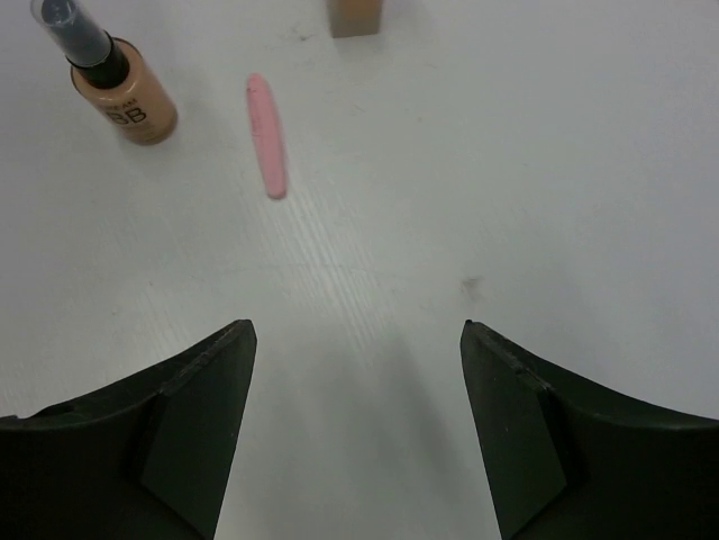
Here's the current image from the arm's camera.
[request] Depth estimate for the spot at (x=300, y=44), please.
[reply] 28.1 centimetres
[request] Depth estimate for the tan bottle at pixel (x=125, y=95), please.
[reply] 21.6 centimetres
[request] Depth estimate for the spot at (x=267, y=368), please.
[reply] 25.2 centimetres
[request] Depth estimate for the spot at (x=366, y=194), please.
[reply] 27.0 centimetres
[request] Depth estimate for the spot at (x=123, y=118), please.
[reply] 23.3 centimetres
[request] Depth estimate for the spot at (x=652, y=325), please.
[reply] 27.0 centimetres
